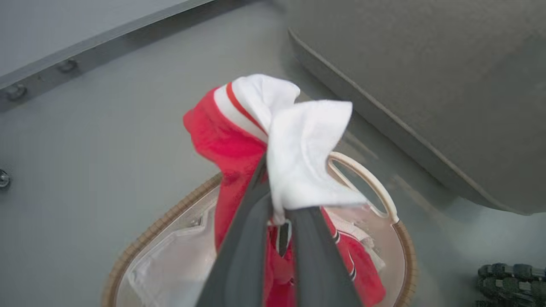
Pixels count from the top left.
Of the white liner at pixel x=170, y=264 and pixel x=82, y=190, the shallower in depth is the white liner at pixel x=170, y=264.
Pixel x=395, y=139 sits 16.2 in from the camera.
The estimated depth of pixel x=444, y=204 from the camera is 17.1 in.
